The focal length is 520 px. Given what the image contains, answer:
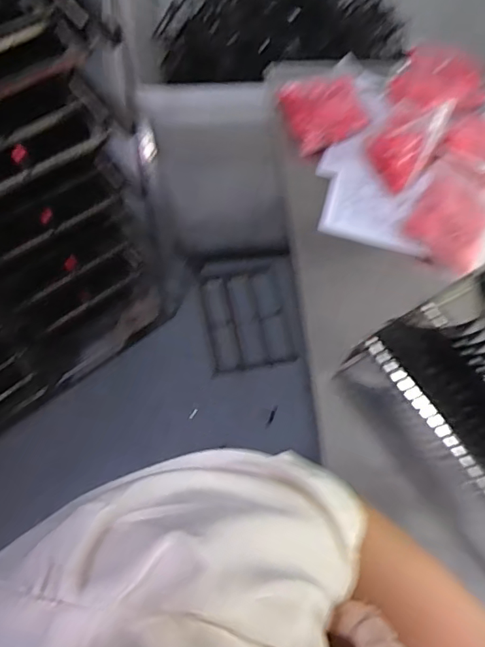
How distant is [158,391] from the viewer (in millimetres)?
1435

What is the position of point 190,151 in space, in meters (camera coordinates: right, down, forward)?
(-0.114, -0.377, 1.130)

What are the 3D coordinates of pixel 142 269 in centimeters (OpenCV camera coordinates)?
(-25.3, -13.6, 129.9)

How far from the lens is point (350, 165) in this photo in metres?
0.75

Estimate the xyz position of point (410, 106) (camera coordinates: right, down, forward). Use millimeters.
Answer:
(245, -317, 752)

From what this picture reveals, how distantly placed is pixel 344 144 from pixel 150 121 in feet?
1.40

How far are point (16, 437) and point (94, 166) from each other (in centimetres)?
77.0

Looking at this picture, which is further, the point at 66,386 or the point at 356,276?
the point at 66,386

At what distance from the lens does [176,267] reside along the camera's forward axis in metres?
1.51

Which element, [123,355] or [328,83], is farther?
[123,355]

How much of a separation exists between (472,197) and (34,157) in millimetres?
691

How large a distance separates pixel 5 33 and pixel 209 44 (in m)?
0.86

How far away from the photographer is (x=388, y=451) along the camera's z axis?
0.68 m

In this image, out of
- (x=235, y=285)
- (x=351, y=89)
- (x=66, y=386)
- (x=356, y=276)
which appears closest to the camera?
(x=356, y=276)

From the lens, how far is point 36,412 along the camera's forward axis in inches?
52.78

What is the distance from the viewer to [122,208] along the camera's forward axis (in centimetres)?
109.8

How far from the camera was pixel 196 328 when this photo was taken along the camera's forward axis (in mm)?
1478

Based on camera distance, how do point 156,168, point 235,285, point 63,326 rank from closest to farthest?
point 156,168
point 63,326
point 235,285

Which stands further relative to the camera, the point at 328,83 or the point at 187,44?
the point at 187,44

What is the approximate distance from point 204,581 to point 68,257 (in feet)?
3.25

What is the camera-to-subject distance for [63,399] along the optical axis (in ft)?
4.52

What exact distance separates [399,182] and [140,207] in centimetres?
61.6

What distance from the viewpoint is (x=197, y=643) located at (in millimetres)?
180
